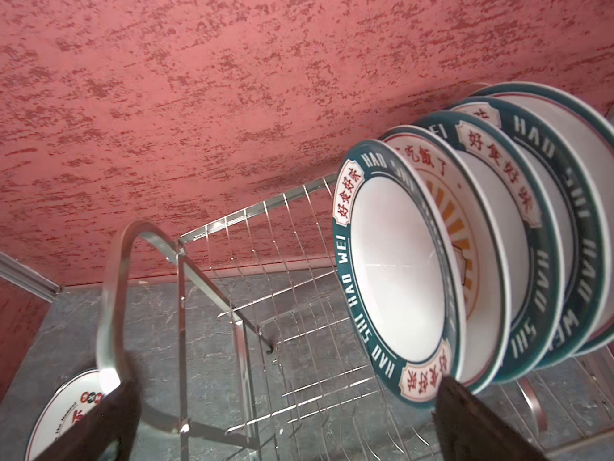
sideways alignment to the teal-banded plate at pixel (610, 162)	right 16.1 cm
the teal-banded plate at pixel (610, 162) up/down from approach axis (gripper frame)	up 4.9 cm
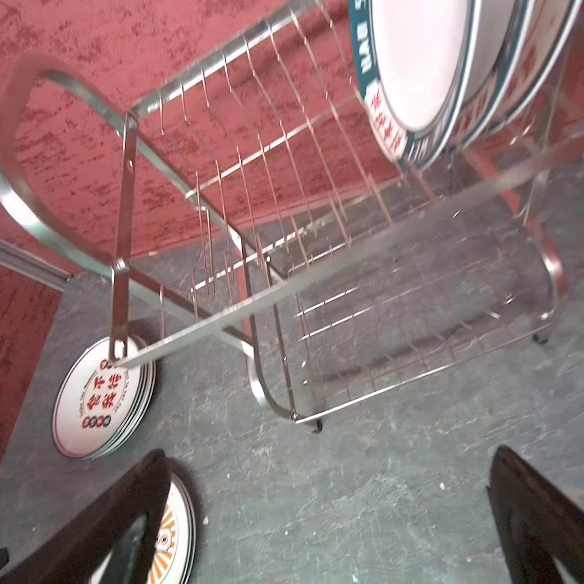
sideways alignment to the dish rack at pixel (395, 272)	right 11.0 cm
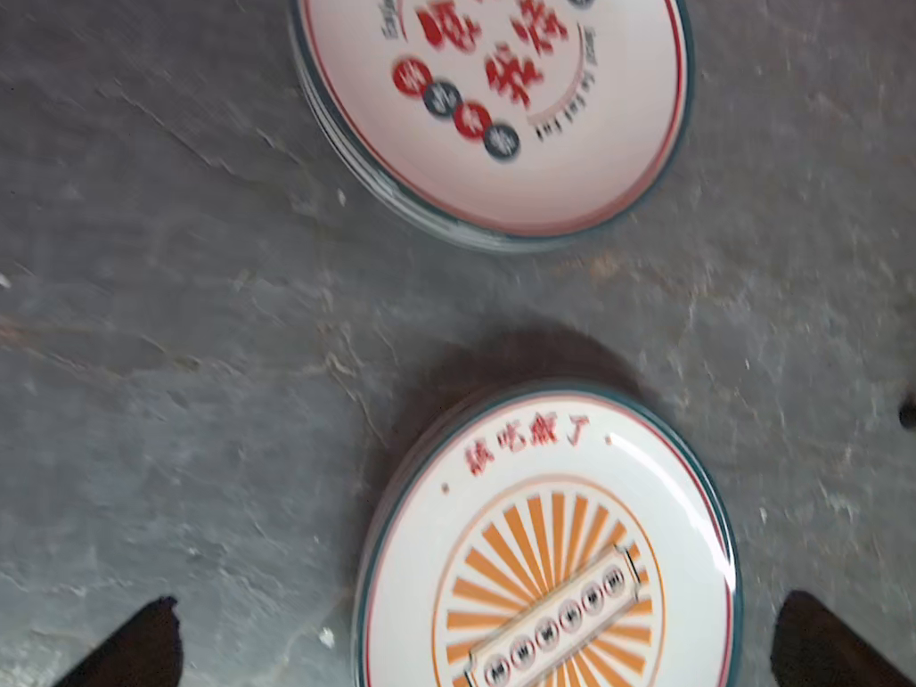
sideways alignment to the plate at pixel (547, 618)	right 3.2 cm
